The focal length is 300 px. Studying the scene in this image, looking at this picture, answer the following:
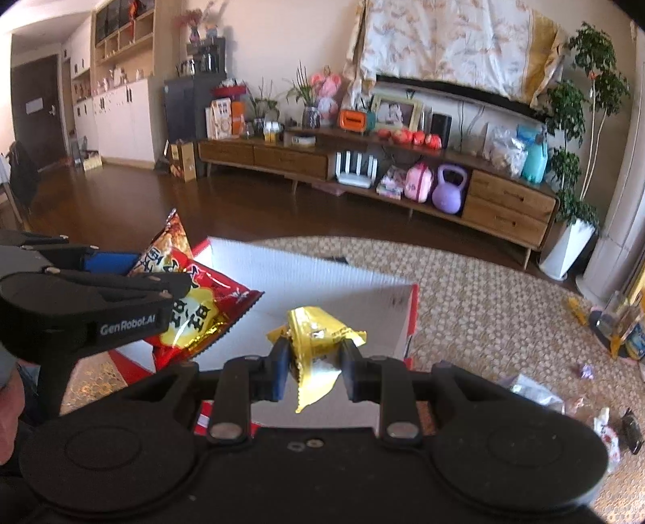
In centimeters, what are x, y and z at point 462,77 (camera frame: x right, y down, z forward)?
(79.7, -107.4, 123.6)

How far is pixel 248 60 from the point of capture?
6.319 ft

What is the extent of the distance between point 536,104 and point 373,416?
68.74 inches

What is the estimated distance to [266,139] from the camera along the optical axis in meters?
1.949

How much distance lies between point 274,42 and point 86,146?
138.51 inches

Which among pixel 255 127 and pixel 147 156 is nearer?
pixel 255 127

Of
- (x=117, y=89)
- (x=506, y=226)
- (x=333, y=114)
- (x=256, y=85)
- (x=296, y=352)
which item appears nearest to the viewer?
(x=296, y=352)

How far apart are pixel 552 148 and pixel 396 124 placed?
39.35 inches

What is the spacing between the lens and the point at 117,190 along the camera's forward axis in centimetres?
225.3

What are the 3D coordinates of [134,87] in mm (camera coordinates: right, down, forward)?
(-1826, -1885, 2175)

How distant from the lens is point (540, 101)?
1064 millimetres

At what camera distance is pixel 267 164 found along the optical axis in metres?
1.953

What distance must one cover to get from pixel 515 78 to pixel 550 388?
1660 millimetres

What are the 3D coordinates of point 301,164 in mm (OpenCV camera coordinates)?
(-92, -703, 1831)

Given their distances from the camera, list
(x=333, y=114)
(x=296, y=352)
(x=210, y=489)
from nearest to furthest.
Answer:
(x=210, y=489), (x=296, y=352), (x=333, y=114)

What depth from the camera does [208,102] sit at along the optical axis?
203.8 centimetres

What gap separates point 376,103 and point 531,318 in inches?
68.87

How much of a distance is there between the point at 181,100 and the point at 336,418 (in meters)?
2.616

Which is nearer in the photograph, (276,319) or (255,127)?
(276,319)

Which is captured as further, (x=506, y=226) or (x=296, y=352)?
(x=506, y=226)

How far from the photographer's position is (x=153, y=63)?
199.0 centimetres

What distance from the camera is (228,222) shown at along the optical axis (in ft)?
5.652

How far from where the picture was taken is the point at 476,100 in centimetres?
132.2
